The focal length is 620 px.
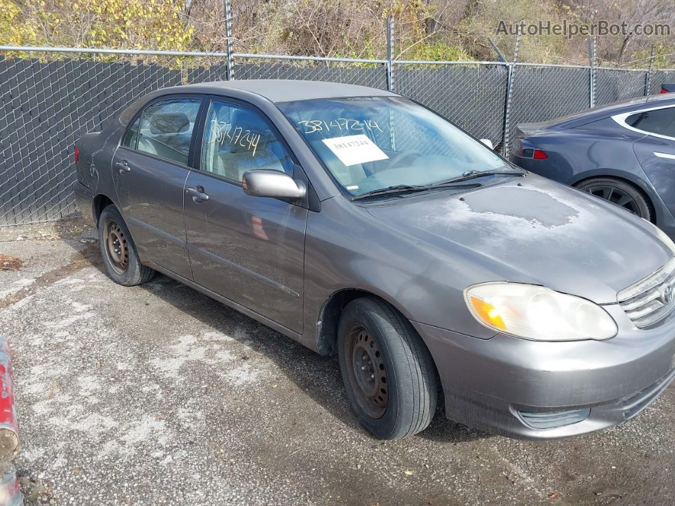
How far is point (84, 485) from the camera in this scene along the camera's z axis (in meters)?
2.75

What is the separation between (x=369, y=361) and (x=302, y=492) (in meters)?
0.68

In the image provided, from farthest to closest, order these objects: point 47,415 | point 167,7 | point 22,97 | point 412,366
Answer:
point 167,7 → point 22,97 → point 47,415 → point 412,366

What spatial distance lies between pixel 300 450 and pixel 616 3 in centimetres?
2431

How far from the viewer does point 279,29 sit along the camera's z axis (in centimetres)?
1323

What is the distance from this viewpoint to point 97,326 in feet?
14.3

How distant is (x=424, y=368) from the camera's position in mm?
2722

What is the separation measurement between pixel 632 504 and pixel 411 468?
3.05 feet

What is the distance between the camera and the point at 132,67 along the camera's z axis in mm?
7021

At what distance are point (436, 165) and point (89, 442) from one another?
7.72 feet

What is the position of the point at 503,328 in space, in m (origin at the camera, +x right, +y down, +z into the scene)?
(0.65, 0.30, 2.46)

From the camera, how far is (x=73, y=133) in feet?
22.3

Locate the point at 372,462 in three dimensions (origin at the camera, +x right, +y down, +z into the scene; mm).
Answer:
(161, 972, 2890)

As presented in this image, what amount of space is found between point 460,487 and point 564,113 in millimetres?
10367

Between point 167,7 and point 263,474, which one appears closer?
point 263,474

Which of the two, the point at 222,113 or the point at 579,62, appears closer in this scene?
the point at 222,113

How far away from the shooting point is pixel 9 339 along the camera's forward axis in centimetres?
417

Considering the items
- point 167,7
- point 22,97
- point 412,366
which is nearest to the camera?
point 412,366

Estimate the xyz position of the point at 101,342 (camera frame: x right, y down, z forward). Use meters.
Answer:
(-1.55, 0.59, 4.12)

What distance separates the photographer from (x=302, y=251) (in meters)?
3.18

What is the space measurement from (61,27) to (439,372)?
9692 millimetres

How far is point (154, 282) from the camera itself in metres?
5.20
